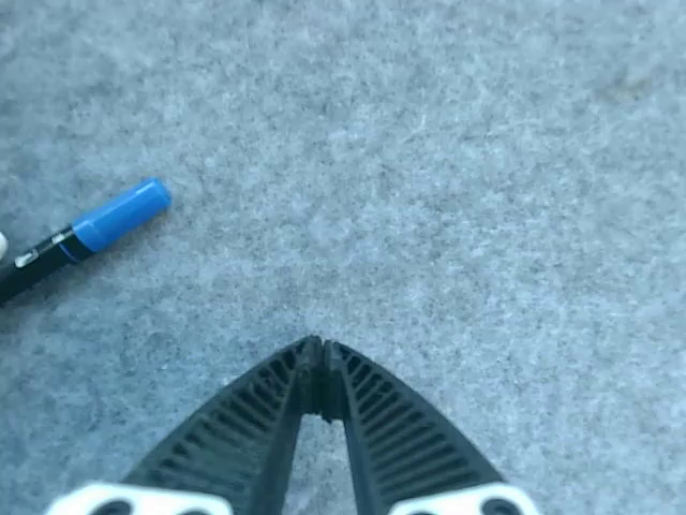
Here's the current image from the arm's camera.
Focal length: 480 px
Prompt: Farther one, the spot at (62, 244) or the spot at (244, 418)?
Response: the spot at (62, 244)

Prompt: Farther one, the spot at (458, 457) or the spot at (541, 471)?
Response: the spot at (541, 471)

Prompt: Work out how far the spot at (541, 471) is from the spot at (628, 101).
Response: around 11.0 centimetres

